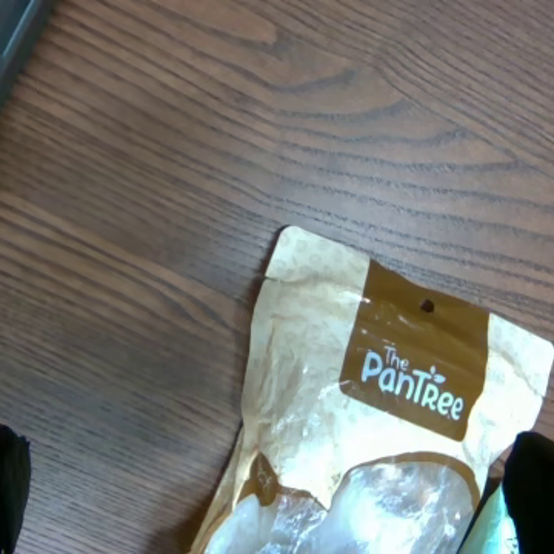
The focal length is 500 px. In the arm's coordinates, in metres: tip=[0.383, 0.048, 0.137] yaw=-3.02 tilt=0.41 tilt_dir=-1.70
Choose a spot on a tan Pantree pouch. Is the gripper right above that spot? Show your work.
Tan Pantree pouch: at (397, 377)
Where the gripper would land: (225, 331)
Offset right in the picture: about 0.073 m
Offset up in the picture: about -0.016 m
Picture right, in the arm's axes = (cos(yaw), sin(yaw)) = (cos(-3.02), sin(-3.02)) = (-0.993, -0.121)
Picture up, in the arm's axes = (-sin(yaw), cos(yaw)) = (0.121, -0.993)
Move = offset right * picture right + offset up * picture up = 0.073 * (-0.993, -0.121) + (-0.016) * (0.121, -0.993) = (-0.074, 0.007) m
Goal = tip + move = (0.383, 0.048) + (-0.074, 0.007) = (0.309, 0.055) m
Distance to move = sqrt((-0.074)^2 + 0.007^2) = 0.074 m
Lined up (within 0.02 m)? 0.074 >= 0.02, so no
